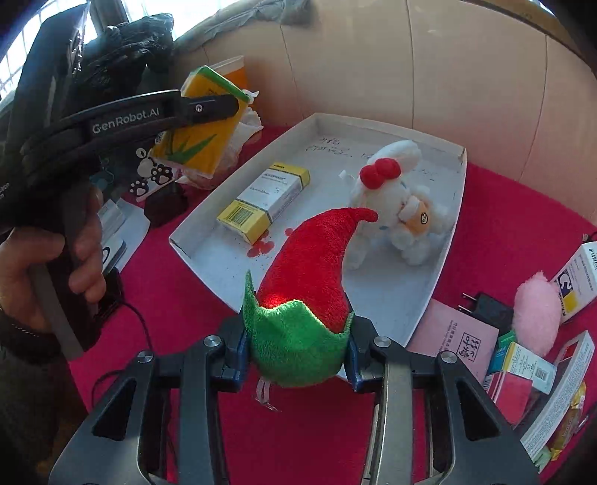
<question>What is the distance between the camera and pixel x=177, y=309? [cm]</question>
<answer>22.8 centimetres</answer>
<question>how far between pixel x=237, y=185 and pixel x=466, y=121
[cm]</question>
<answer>33.6 centimetres</answer>
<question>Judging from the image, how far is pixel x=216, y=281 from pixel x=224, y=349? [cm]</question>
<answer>17.3 centimetres</answer>
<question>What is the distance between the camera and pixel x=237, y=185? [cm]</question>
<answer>28.9 centimetres</answer>
